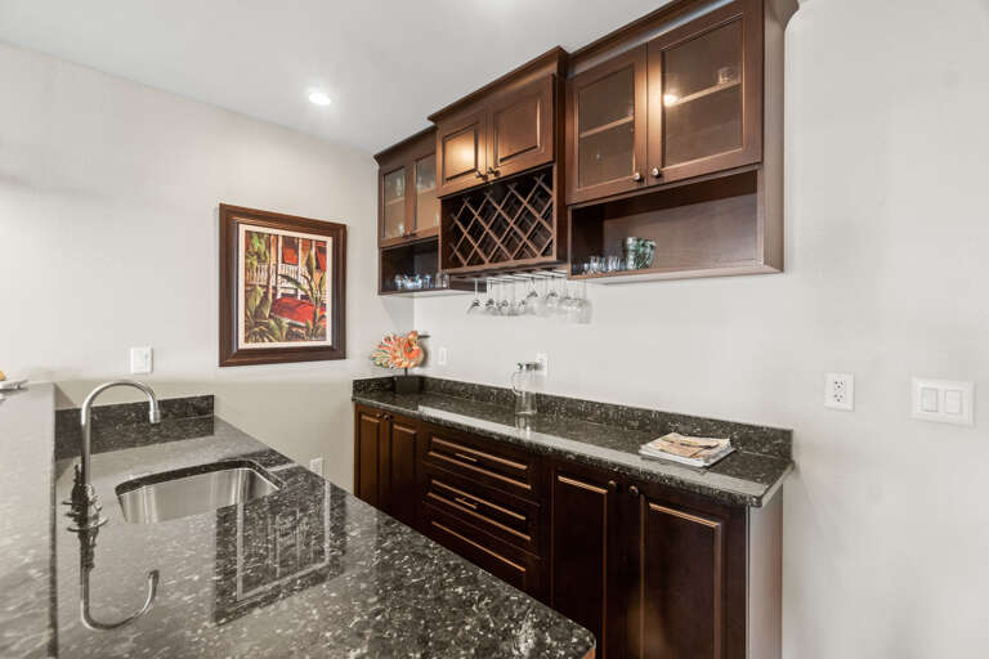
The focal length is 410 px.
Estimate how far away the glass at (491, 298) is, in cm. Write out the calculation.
Edges: (490, 277), (490, 315)
True size: about 18.0 cm
Size in pixels = 315 - 277 = 38 px
Depth = focal length * true size / size in pixels = 410 * 18.0 / 38 = 194.2 cm
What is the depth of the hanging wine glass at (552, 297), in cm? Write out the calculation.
Edges: (553, 274), (551, 315)
True size: about 18.1 cm
Size in pixels = sqrt((553 - 551)^2 + (315 - 274)^2) = 41 px
Depth = focal length * true size / size in pixels = 410 * 18.1 / 41 = 181.0 cm
